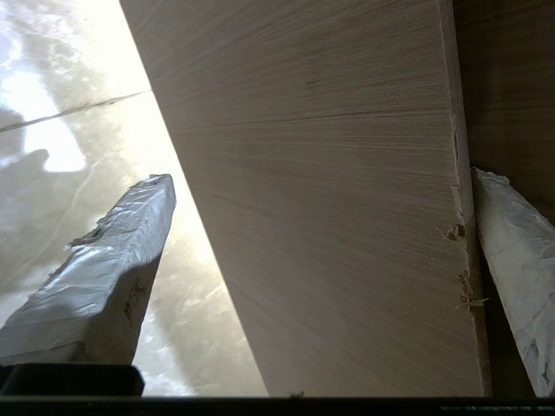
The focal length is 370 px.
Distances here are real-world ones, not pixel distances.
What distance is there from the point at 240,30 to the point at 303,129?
0.050m

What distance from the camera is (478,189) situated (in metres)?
0.109

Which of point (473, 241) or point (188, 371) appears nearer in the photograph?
point (473, 241)

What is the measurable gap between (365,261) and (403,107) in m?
0.066

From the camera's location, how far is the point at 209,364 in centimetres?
49.4

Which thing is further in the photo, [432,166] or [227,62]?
[227,62]

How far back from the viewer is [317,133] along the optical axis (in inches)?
5.53

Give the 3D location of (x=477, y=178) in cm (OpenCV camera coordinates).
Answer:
(6.0, -0.9, 10.9)

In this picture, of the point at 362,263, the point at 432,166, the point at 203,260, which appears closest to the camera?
the point at 432,166

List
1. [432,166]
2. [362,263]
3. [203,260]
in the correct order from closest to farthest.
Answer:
[432,166] < [362,263] < [203,260]

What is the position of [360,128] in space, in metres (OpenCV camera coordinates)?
(0.028, -0.027, 0.124)

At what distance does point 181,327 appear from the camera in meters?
0.466

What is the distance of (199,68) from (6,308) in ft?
1.168

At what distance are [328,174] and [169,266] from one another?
0.349 metres

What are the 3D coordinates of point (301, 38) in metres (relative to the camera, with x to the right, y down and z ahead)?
(0.008, -0.059, 0.128)

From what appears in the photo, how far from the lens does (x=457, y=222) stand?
0.111 meters

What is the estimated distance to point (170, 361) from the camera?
1.521ft

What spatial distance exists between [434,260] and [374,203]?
1.11 inches

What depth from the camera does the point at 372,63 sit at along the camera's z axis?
11.1cm

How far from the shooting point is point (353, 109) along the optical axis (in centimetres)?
12.3

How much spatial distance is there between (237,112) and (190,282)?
33.4 cm

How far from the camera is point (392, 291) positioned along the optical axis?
0.146 metres
